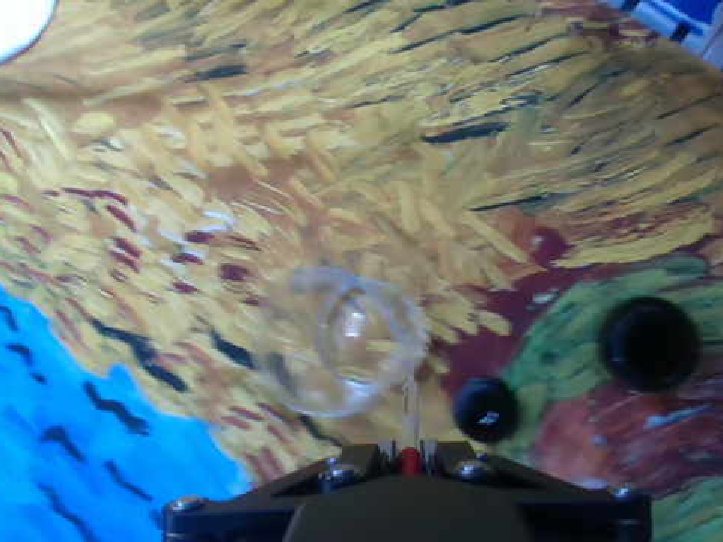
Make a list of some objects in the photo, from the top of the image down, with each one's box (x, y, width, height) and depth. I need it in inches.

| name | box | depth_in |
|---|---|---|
| clear plastic cup | [255, 268, 171, 149] | 19.5 |
| black round cap | [599, 297, 101, 96] | 14.3 |
| black round cap | [453, 378, 67, 66] | 17.9 |

